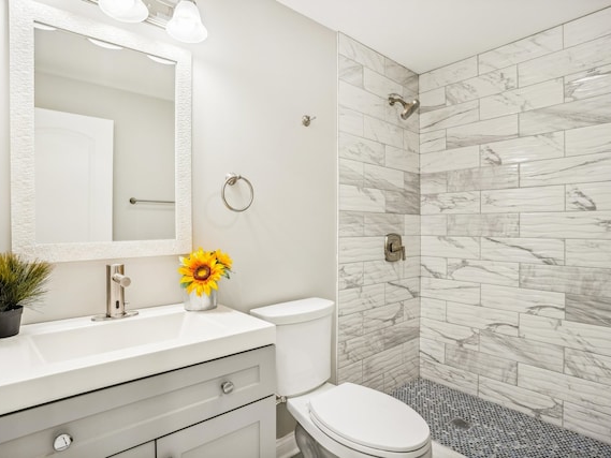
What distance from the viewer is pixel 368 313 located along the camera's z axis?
240 centimetres

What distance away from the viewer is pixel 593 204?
207cm

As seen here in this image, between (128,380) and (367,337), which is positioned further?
(367,337)

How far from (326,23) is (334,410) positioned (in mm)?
2060

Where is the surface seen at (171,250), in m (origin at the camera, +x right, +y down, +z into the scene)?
(-0.56, 0.09, 1.48)

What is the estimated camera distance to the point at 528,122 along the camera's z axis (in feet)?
7.54

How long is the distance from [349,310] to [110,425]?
1.57 metres

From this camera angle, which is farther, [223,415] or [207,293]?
[207,293]

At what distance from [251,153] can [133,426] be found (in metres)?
1.25

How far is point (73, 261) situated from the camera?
1.26 m

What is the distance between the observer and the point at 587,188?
6.83 feet

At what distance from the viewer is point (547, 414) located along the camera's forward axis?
2.21m

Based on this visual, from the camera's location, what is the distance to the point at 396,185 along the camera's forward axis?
8.60ft

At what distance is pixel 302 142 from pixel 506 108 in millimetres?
1405

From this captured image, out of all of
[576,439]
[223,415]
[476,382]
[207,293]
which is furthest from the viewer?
[476,382]

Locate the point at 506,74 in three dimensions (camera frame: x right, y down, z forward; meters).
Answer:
(1.31, -1.01, 2.40)

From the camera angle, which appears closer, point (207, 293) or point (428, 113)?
point (207, 293)

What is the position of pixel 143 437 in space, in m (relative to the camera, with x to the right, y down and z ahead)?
(-0.44, 0.56, 0.95)

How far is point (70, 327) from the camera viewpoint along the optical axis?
1169mm

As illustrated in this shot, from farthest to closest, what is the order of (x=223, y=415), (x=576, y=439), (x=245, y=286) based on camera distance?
(x=576, y=439) → (x=245, y=286) → (x=223, y=415)

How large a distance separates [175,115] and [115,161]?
1.04 feet

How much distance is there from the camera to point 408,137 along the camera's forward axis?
2751mm

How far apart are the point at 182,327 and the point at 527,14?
2.45m
